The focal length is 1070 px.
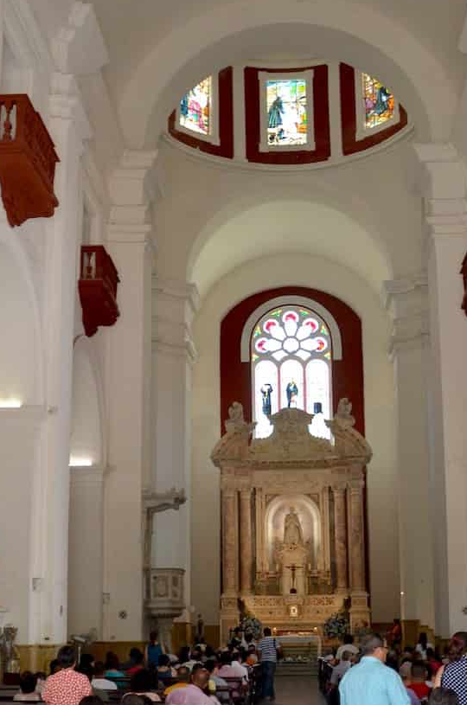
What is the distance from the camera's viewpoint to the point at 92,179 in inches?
664

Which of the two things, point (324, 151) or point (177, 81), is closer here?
point (177, 81)

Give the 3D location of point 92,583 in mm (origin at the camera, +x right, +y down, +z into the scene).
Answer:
(-2262, 3685, 16799)

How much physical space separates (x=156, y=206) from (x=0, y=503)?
38.9 feet

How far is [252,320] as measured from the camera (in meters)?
30.6

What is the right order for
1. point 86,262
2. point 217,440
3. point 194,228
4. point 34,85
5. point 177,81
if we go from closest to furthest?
point 34,85 < point 86,262 < point 177,81 < point 194,228 < point 217,440

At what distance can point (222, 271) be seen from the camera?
96.3 feet

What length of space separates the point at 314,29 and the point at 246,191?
6.52 metres

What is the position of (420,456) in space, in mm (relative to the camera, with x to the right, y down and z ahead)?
(4097, 2273, 23281)

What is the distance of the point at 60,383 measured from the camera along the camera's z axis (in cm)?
1326

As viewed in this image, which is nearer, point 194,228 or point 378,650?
point 378,650

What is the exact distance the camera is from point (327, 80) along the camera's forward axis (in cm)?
2550

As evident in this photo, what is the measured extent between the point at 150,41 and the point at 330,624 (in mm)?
14429

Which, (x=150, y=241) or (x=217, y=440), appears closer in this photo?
(x=150, y=241)

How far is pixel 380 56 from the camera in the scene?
18.6 m

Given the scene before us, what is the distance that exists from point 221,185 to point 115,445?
914 cm

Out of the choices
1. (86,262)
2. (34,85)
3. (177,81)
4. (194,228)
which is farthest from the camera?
(194,228)

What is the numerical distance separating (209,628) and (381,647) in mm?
21572

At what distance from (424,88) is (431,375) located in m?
4.76

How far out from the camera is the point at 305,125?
83.5 feet

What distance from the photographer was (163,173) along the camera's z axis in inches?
916

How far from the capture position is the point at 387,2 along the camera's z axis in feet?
59.1

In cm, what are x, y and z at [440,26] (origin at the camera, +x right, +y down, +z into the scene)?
(326, -510, 1743)
